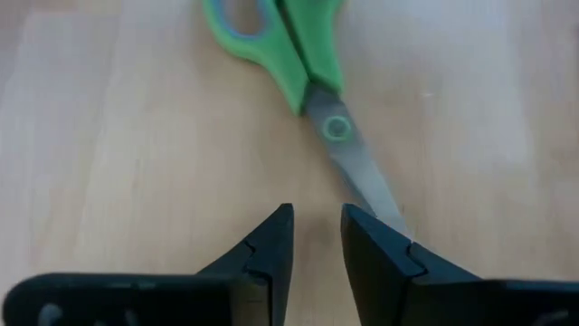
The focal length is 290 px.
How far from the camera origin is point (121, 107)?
0.135 meters

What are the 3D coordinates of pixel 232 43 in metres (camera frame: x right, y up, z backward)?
(-0.026, 0.054, -0.129)

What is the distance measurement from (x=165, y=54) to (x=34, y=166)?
7.7 centimetres

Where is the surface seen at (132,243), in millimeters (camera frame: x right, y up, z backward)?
(-66, -32, -120)

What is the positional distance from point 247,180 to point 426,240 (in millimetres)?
77

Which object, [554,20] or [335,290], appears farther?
[554,20]

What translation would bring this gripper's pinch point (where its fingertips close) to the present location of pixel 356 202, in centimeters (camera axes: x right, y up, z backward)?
(1.6, 0.4, -0.9)

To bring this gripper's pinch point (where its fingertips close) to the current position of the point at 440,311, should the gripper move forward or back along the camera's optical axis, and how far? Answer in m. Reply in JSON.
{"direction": "back", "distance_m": 0.064}

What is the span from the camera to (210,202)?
0.400ft

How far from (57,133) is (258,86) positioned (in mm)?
95

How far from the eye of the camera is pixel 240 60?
137 mm

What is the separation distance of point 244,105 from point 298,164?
0.118 ft

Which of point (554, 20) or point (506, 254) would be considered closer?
point (506, 254)

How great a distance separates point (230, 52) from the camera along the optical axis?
0.134 m

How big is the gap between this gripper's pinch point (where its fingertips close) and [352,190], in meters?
0.018

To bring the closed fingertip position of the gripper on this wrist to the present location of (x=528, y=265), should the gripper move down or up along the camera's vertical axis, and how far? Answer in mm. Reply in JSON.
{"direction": "down", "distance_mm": 20}

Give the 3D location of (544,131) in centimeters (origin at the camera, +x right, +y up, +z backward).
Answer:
(10.8, 1.5, -12.4)

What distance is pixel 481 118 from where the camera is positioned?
12.7 cm

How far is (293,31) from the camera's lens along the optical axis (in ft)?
0.409

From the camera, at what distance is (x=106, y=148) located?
0.429ft

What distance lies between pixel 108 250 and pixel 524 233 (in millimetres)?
170

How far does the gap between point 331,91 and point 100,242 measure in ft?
0.377

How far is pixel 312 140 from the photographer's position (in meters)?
0.127

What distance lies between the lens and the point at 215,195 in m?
0.123
